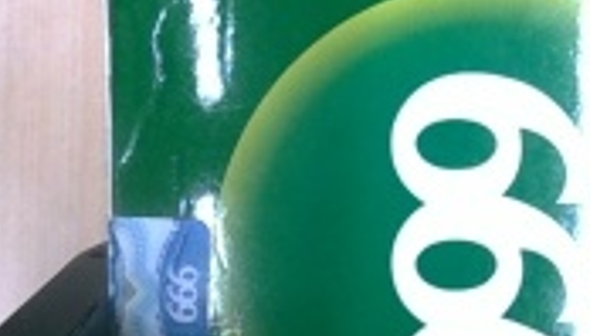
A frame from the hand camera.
Q1. Looking at this photo, what's the depth of the green box @ (479, 246)? Roughly is fine.
A1. Approximately 0.07 meters.

Q2. Which one is closer up, the spot at pixel (473, 330) or the spot at pixel (15, 259)?
A2. The spot at pixel (473, 330) sits closer.

Q3. What is the distance between the camera and the spot at pixel (262, 218)? Roughly is fine.
A3. Close to 0.08 meters.

Q4. At what distance from the camera does the spot at pixel (479, 280) appear? Roughly is fine.
A4. It's 0.07 meters away.

Q5. Give me the range from the camera to the spot at pixel (45, 313). Roughly is fine.
A5. The camera is 0.08 meters from the spot at pixel (45, 313).

